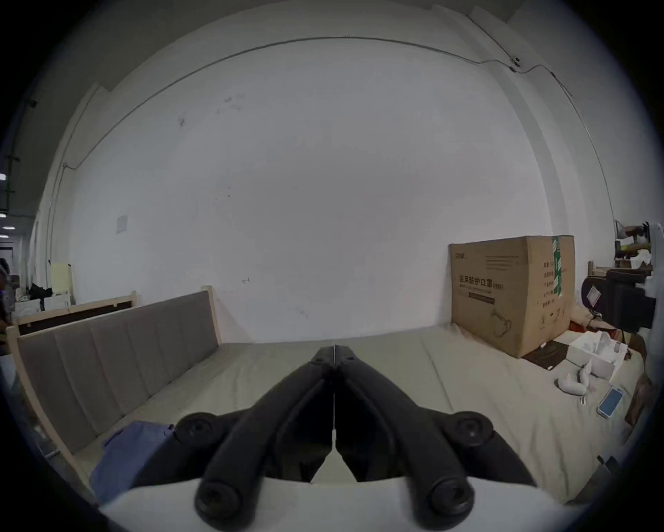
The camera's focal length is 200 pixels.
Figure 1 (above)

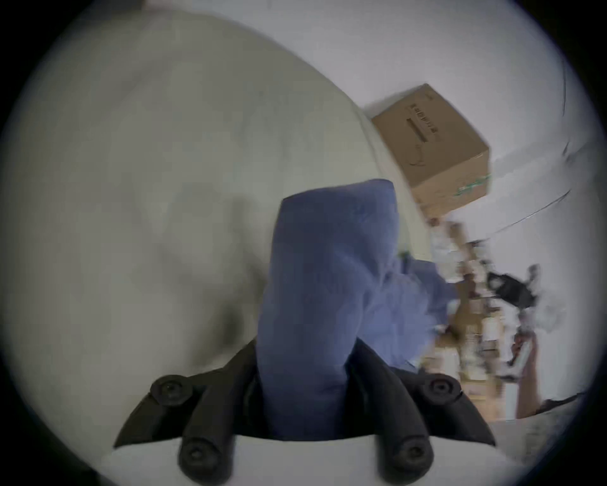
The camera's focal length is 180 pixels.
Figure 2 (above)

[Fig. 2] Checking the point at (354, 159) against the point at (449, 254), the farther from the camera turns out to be the point at (449, 254).
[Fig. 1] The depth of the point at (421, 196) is 107.7 cm.
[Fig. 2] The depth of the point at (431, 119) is 64.2 cm.
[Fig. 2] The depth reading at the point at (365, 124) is 67.8 cm.
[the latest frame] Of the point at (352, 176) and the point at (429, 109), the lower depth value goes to the point at (352, 176).
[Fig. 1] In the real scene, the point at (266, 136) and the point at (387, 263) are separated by 111.0 cm, point to point.
